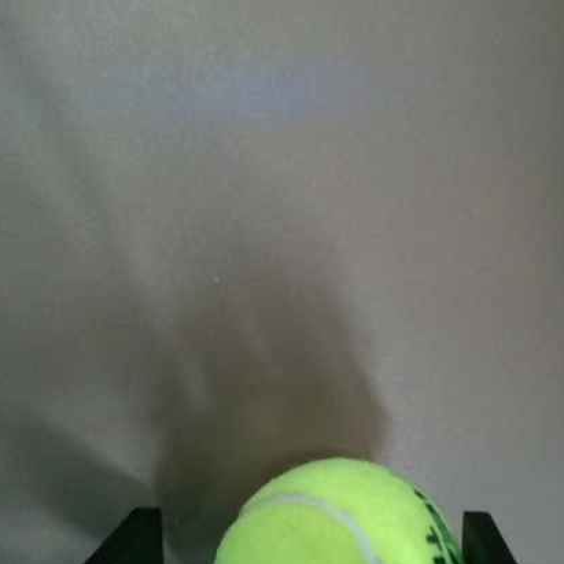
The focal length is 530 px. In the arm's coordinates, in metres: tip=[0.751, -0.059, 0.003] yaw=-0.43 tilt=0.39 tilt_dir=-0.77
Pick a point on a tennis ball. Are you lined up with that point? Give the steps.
Tennis ball: at (338, 563)
Going straight down, the gripper lands at: (309, 511)
Gap right in the picture ≈ -0.009 m (measured in the arm's xy plane; from this camera angle, the point appears right of the landing spot)
Gap up in the picture ≈ 0.019 m (measured in the arm's xy plane; from this camera angle, the point appears below the landing spot)
Picture right, in the arm's axes = (cos(yaw), sin(yaw)) = (cos(-0.43), sin(-0.43)) = (0.909, -0.417)
Picture up, in the arm's axes = (-sin(yaw), cos(yaw)) = (0.417, 0.909)
Move = gap right * picture right + gap up * picture up = -0.009 * (0.909, -0.417) + 0.019 * (0.417, 0.909) = (0.000, 0.021) m
Target = tip + move = (0.751, -0.059) + (0.000, 0.021) = (0.751, -0.038) m
Length of the move = sqrt(0.000^2 + 0.021^2) = 0.021 m
Lined up (within 0.02 m)? 0.021 >= 0.02, so no
